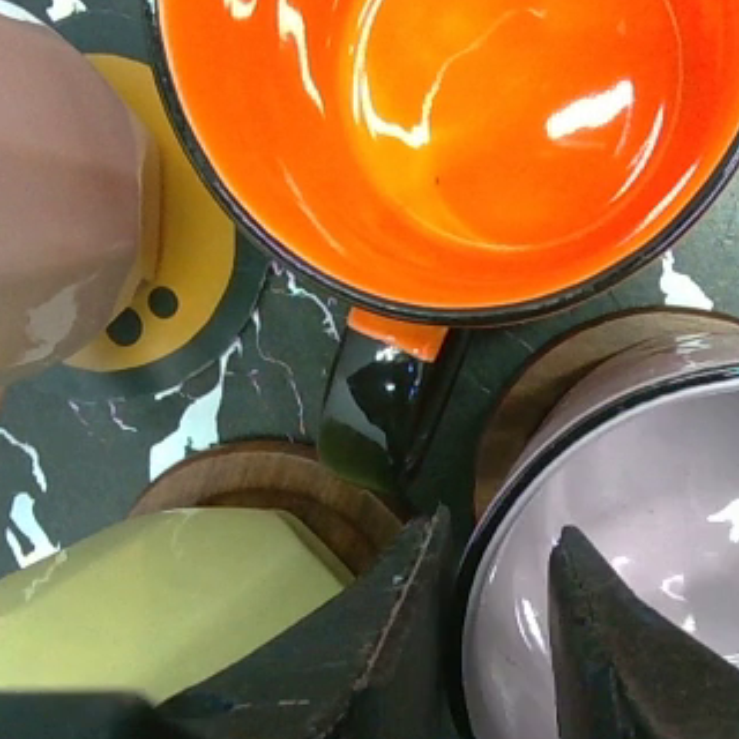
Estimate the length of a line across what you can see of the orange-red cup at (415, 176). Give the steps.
Actual size ≈ 7.1 cm
Edges: (206, 176), (728, 176)
Apparent size = 728 − 206 = 522 px
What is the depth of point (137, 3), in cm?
20.7
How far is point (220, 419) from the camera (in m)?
0.226
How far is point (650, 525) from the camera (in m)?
0.199
